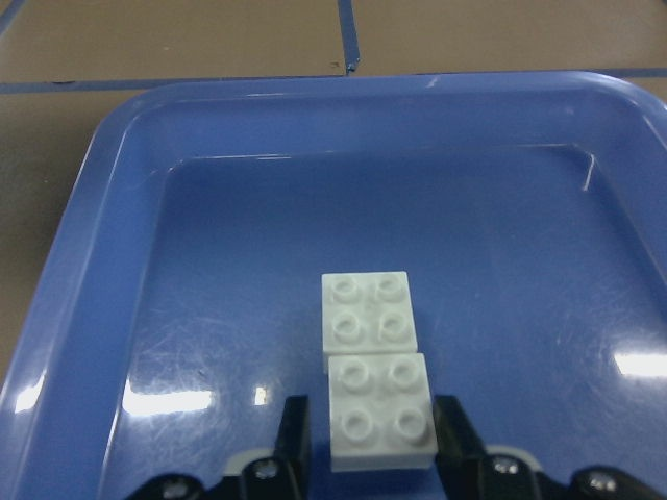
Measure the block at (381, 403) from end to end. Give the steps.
True span ≈ 3.5 cm
Edges: (380, 354), (384, 468)
Span in the image = √((384 - 380)² + (468 - 354)²) = 114 px
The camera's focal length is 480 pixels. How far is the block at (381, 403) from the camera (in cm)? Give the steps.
Depth = focal length × true span / span in the image = 480 × 3.5 / 114 = 14.7 cm
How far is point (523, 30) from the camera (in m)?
0.330
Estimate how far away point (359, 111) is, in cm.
23.9
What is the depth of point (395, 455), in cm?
14.5
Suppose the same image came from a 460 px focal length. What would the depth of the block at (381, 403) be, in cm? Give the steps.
Depth = focal length × true span / span in the image = 460 × 3.5 / 114 = 14.1 cm
